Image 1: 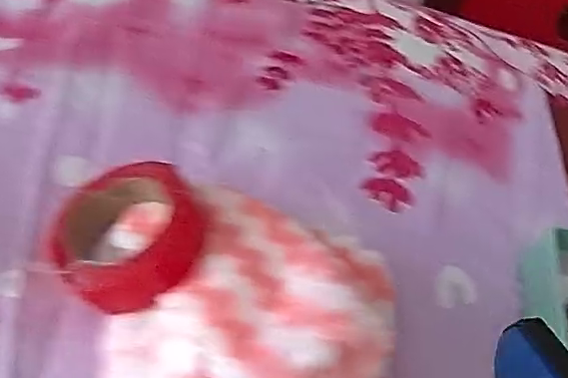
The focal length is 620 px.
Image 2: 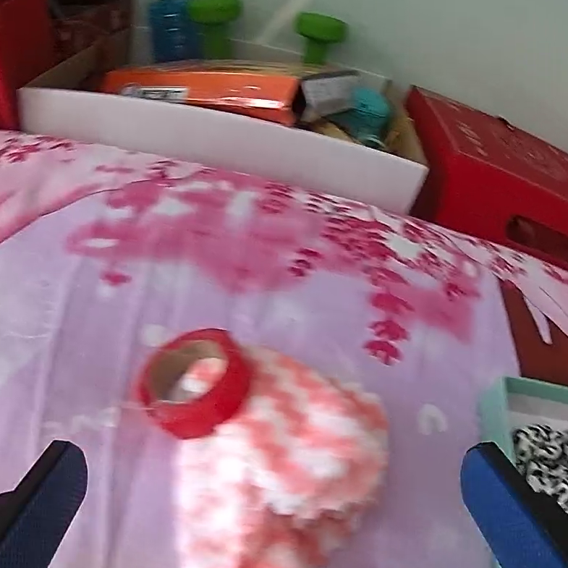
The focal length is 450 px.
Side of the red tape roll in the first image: left.
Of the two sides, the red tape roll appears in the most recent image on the left.
